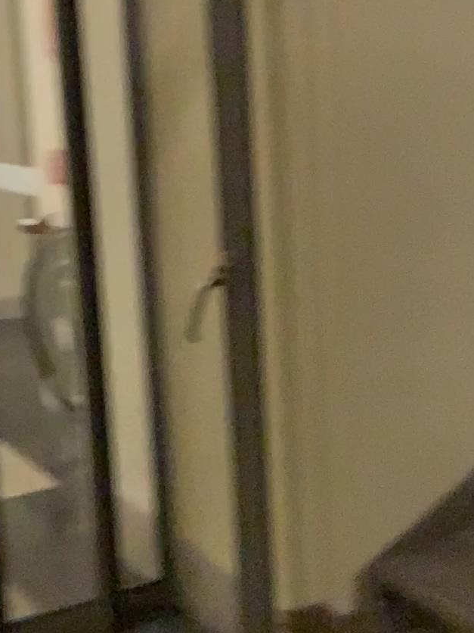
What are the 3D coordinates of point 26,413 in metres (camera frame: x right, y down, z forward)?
(-0.79, 0.37, 4.61)

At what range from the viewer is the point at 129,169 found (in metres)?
3.16

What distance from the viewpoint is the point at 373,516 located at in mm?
2802

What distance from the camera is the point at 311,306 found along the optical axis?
2609 millimetres

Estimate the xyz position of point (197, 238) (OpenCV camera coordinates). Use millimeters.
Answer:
(-89, -175, 2711)

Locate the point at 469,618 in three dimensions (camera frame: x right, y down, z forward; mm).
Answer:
(482, 625, 2540)

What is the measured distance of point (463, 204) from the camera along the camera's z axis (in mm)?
2777

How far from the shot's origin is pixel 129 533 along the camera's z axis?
3.33 m

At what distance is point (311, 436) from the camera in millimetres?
2677

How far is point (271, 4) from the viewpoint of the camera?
2.50 meters

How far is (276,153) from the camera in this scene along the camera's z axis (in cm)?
254

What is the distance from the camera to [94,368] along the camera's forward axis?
256 cm
